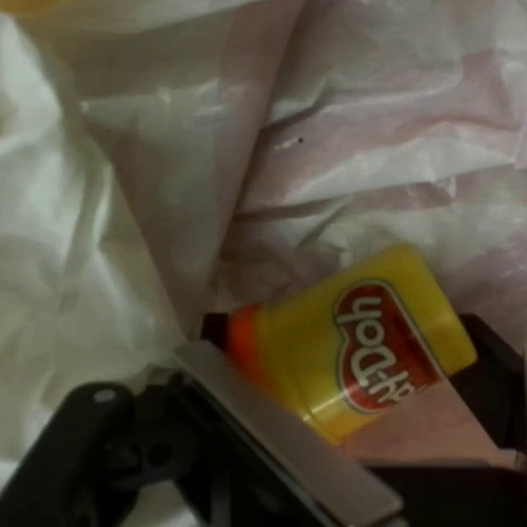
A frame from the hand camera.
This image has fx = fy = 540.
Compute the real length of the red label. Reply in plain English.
Approximately 1.2 inches.
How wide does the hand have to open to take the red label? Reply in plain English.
Looks like 0.8 inches.
